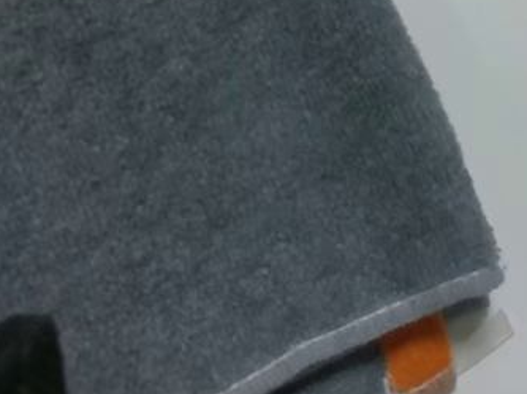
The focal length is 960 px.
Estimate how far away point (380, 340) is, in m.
0.240
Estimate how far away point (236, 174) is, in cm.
22.9
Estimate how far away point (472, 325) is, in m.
0.255
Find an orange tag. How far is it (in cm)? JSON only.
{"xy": [420, 355], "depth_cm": 24.2}
